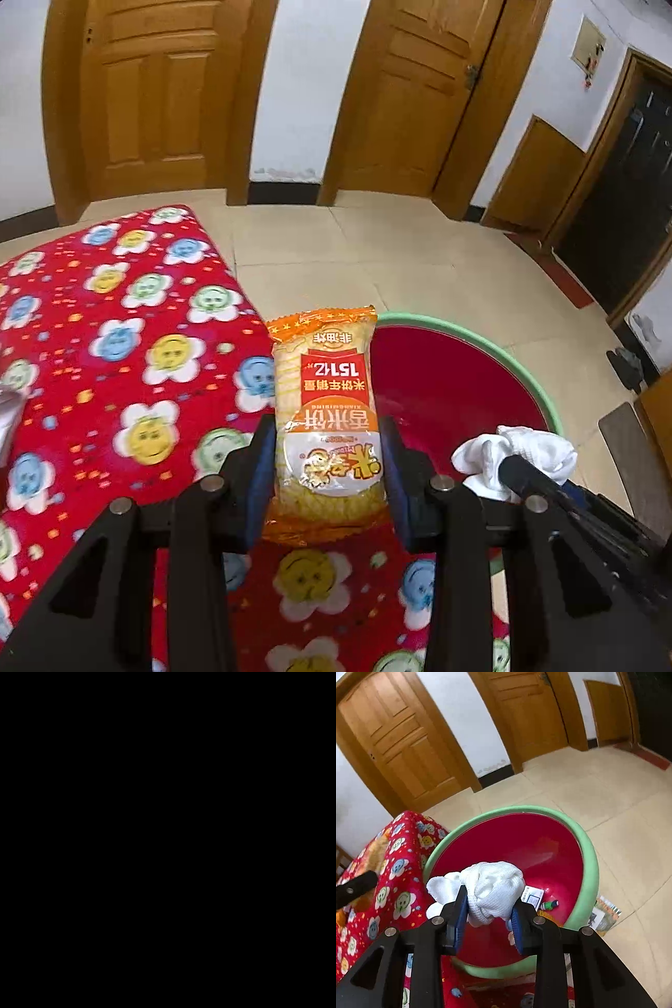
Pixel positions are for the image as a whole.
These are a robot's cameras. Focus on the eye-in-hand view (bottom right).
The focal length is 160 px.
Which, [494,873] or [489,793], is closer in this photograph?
[494,873]

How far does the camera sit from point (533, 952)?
0.204ft

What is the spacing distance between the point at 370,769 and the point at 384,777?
0.209 metres

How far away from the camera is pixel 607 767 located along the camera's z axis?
1158 mm

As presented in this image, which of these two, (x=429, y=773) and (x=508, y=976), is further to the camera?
(x=429, y=773)

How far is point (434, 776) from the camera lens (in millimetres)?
1474

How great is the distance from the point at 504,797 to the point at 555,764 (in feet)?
2.211

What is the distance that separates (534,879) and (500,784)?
126.1 cm

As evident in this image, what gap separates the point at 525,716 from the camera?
1309mm

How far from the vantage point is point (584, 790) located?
103.8 cm

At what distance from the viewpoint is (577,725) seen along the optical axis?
130.2 centimetres

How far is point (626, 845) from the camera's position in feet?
2.138

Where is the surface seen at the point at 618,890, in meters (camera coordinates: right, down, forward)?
(0.506, 0.209, 0.533)

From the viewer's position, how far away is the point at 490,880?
85mm

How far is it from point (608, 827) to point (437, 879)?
0.925 metres

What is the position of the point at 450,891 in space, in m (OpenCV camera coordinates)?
(-0.042, 0.040, 0.115)

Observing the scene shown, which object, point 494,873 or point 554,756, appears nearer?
point 494,873
